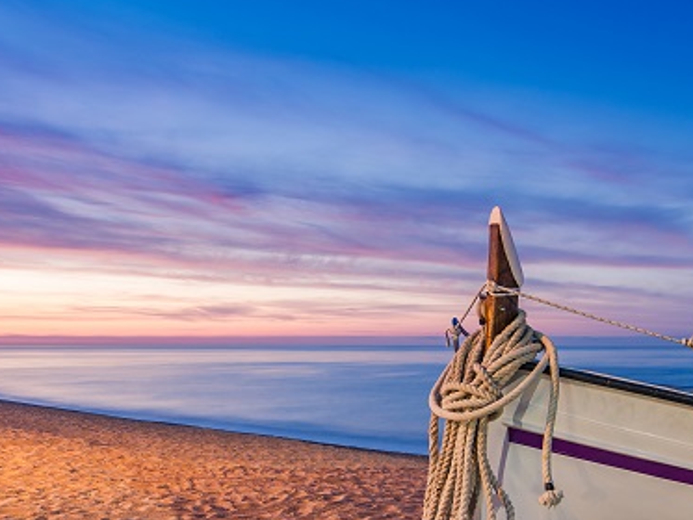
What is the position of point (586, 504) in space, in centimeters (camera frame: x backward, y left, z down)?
(-365, -111, 113)

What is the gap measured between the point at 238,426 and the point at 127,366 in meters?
44.0

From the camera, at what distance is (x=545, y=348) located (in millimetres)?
3544

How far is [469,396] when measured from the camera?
11.6 feet

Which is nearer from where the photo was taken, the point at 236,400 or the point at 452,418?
the point at 452,418

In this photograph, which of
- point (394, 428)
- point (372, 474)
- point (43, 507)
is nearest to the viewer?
point (43, 507)

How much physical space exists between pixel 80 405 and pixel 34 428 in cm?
1352

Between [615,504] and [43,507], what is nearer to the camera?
[615,504]

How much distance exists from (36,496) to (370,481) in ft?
14.0

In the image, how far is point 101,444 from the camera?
14.1m

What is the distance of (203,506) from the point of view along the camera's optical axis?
354 inches

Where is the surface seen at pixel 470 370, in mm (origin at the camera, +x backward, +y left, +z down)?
(-3568, -551, 495)

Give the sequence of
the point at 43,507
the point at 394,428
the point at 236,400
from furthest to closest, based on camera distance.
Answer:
the point at 236,400
the point at 394,428
the point at 43,507

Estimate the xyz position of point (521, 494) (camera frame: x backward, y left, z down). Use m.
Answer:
(-3.56, -0.79, 1.06)

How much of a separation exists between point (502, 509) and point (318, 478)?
7958 mm

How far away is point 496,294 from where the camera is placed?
11.6 ft

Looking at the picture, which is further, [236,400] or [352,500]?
[236,400]

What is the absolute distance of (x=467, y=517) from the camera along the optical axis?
136 inches

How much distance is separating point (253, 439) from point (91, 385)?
26.4m

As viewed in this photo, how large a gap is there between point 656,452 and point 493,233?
4.38 ft

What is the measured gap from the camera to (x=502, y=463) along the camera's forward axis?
3551mm

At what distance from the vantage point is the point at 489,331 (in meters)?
3.59

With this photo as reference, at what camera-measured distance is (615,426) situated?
3621 mm
